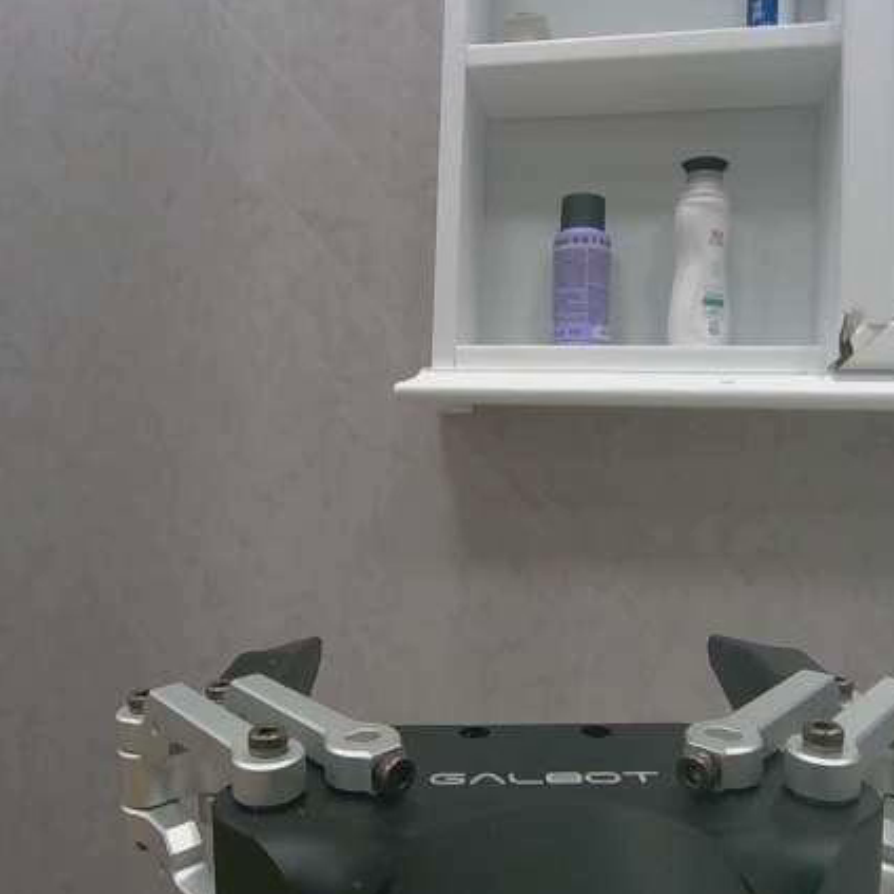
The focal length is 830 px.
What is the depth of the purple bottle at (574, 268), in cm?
61.2
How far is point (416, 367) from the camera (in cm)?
70.8
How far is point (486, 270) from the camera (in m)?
0.686
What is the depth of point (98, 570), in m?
0.765
